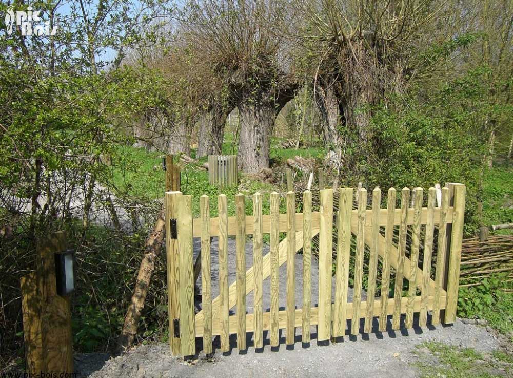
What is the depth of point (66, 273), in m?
2.604
